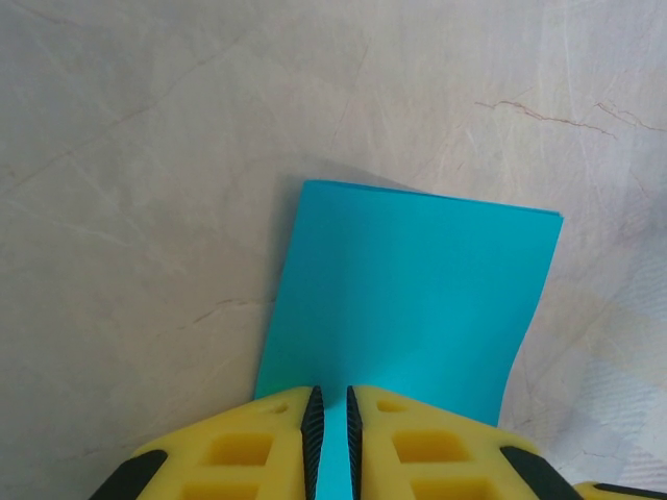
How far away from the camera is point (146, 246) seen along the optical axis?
0.062 m

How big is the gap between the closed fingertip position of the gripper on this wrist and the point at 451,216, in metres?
0.053

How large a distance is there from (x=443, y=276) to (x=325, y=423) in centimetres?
4.6

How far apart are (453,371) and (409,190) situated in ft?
0.201

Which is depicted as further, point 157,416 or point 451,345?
point 451,345

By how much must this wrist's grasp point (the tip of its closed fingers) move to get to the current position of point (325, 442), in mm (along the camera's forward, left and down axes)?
(5, 1, 11)

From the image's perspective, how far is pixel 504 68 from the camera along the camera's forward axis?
94mm

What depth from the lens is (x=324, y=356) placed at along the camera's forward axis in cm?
9.0

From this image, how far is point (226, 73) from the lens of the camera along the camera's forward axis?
0.061 meters

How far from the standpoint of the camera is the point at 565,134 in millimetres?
116

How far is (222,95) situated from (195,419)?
2.28 inches

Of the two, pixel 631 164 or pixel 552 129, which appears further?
pixel 631 164

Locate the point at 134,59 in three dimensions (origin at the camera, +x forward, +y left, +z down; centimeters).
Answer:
(5.4, 2.6, -2.6)

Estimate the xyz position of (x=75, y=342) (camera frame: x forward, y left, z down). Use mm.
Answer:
(61, 38, 14)

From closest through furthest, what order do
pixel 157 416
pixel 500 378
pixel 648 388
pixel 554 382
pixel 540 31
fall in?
pixel 157 416 → pixel 540 31 → pixel 500 378 → pixel 554 382 → pixel 648 388

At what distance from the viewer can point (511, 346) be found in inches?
5.29

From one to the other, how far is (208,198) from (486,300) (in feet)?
0.283

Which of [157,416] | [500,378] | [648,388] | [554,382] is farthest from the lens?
[648,388]

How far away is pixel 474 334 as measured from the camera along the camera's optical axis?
0.395 ft

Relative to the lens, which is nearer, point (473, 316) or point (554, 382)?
point (473, 316)

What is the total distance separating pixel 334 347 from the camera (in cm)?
9.1

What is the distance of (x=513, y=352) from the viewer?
0.136 metres

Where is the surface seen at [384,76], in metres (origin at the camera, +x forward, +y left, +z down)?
(0.077, -0.011, -0.033)

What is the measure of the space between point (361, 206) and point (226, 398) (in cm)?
4.6

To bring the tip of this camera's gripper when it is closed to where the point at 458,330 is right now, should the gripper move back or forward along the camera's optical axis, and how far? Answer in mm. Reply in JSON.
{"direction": "forward", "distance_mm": 22}

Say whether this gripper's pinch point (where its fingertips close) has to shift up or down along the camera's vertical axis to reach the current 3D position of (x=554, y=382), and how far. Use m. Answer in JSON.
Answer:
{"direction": "down", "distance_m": 0.019}

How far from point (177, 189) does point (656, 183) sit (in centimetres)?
18.4
